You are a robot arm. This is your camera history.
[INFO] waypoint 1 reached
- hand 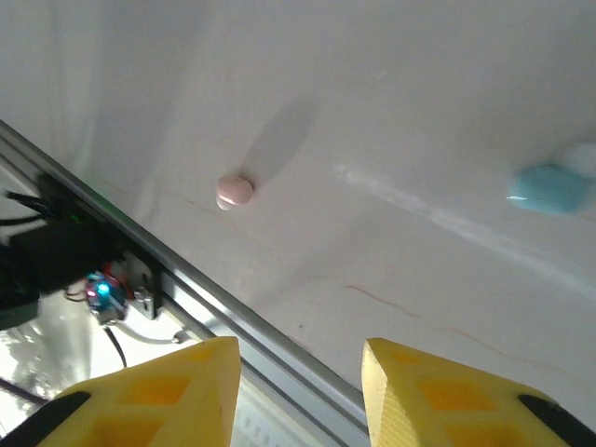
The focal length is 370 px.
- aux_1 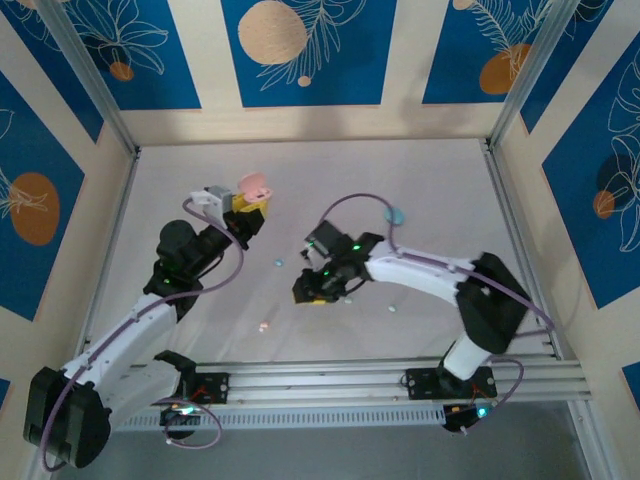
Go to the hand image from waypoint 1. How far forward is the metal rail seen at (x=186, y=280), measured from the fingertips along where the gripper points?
17.0 centimeters.

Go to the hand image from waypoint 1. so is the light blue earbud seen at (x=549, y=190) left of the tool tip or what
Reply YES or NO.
NO.

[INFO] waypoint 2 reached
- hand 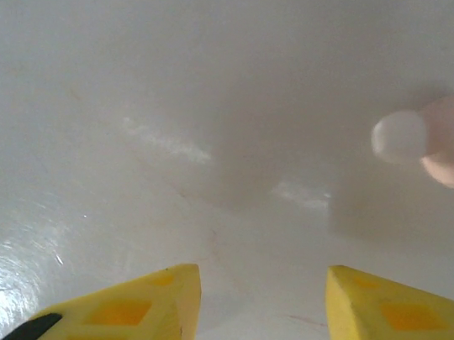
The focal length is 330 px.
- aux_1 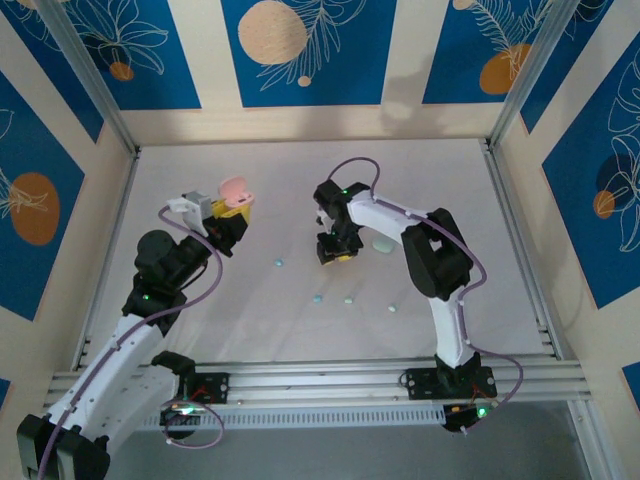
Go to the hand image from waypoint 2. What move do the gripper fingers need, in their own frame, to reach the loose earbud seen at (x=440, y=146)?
4.5 centimeters right; 3.8 centimeters up; 0.8 centimeters forward.

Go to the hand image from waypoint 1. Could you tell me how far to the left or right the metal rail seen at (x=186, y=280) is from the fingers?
9.0 centimeters left.

